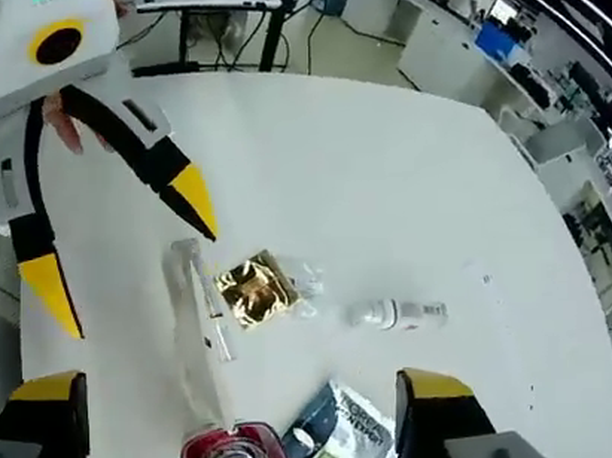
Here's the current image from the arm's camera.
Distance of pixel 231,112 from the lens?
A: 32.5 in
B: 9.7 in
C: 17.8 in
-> C
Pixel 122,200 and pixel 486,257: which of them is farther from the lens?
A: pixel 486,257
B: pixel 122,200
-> A
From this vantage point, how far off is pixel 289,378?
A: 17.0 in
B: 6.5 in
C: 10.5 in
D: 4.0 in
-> C
